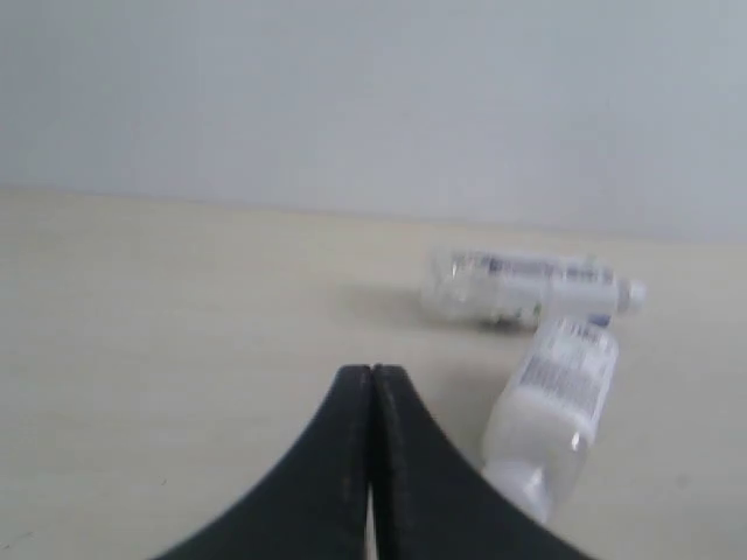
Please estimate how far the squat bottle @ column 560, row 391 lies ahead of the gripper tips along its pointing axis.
8.2 in
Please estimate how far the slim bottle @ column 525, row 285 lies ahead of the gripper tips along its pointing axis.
14.3 in
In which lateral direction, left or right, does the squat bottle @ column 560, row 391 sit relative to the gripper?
right
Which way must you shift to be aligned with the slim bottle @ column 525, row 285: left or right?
right
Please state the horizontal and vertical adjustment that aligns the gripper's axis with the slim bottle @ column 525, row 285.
right 5.3 in; down 5.1 in
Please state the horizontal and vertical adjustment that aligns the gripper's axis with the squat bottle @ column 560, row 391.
right 4.6 in; down 5.4 in
